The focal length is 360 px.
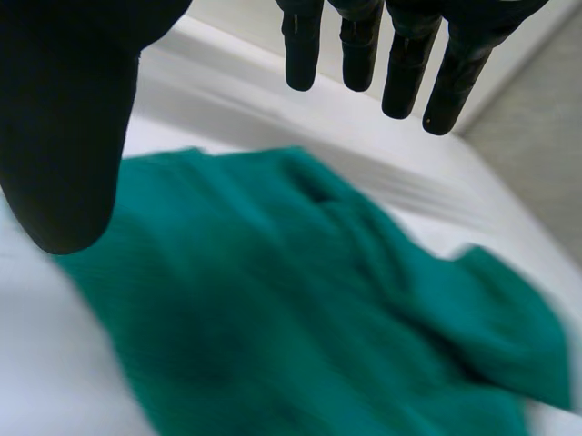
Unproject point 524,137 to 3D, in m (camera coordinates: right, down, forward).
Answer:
(0.505, -0.166, 0.758)

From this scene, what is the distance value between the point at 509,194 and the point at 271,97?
1.811 ft

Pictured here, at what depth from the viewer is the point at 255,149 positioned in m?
0.405

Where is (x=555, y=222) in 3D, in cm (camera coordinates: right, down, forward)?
(50.8, 1.3, 67.4)

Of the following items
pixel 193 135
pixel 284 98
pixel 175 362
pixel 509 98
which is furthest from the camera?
pixel 509 98

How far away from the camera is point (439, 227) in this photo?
1.590 feet

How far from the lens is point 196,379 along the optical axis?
195mm

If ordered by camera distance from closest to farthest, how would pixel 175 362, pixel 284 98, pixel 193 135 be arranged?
pixel 175 362
pixel 193 135
pixel 284 98

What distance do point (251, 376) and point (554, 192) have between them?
2.404 feet

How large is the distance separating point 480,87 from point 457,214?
429 millimetres

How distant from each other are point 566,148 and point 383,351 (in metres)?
0.666

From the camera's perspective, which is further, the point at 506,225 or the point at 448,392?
the point at 506,225

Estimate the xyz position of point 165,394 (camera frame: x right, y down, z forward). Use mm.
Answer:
(-64, 94, 186)

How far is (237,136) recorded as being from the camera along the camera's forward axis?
1.322ft

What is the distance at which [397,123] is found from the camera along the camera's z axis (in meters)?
0.725

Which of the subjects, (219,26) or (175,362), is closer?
(175,362)

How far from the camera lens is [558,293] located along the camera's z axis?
1.708ft

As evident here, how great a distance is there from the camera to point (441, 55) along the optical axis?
2.417ft

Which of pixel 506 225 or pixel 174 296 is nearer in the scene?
pixel 174 296

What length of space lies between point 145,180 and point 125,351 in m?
0.130

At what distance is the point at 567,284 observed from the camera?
559 millimetres

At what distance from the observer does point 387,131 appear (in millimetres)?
657

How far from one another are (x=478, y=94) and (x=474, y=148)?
127 mm
